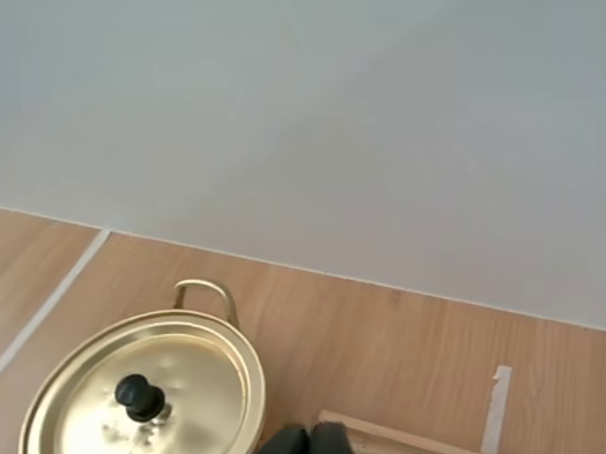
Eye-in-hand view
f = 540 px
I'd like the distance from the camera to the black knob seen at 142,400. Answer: Estimated at 35.4 cm.
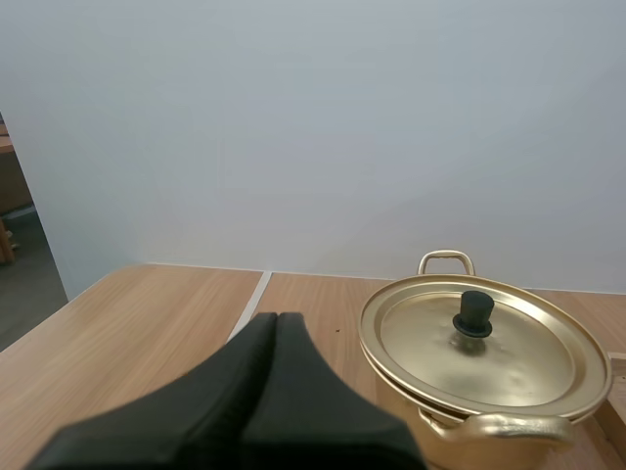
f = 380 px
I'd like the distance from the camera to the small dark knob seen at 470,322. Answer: Estimated at 27.2 cm.
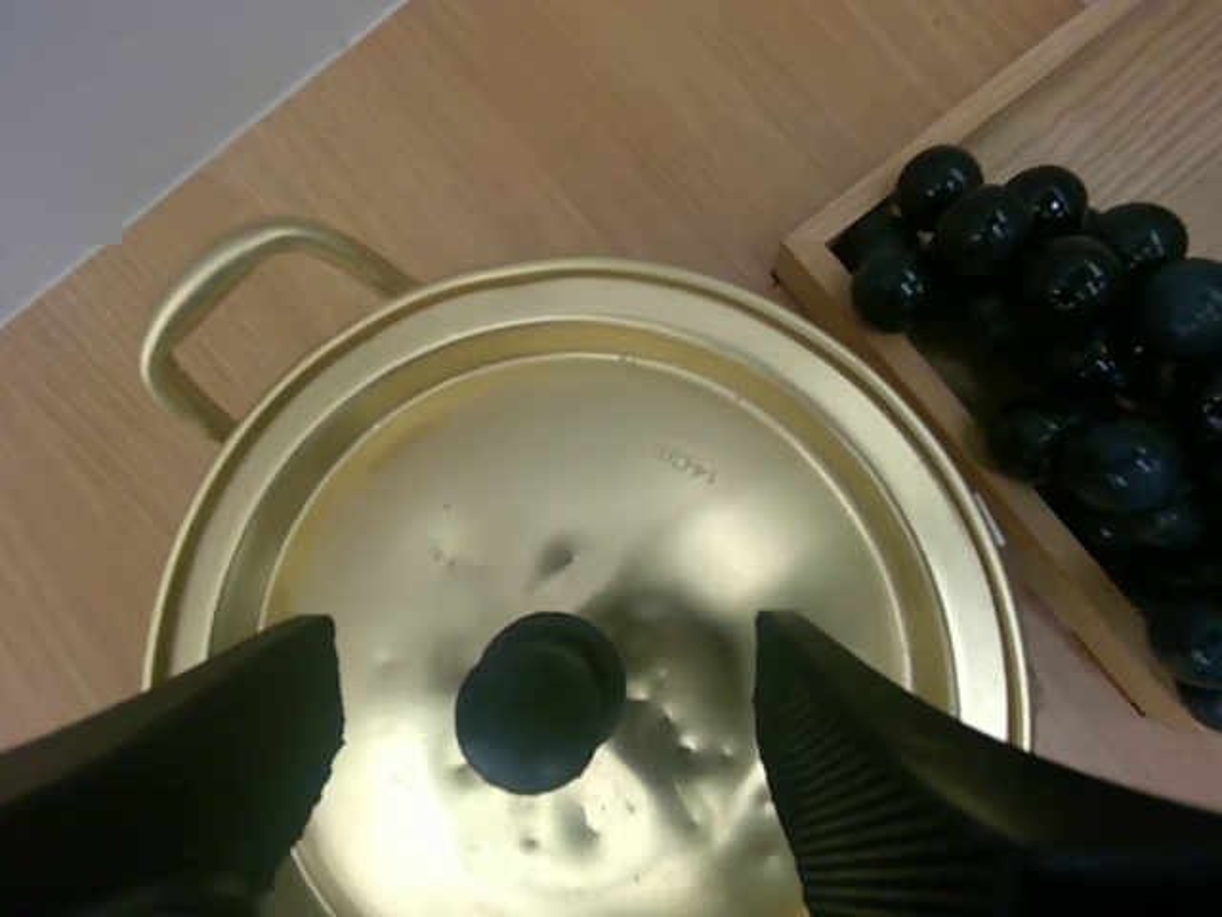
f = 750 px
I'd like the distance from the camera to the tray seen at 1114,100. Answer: Estimated at 20.7 cm.
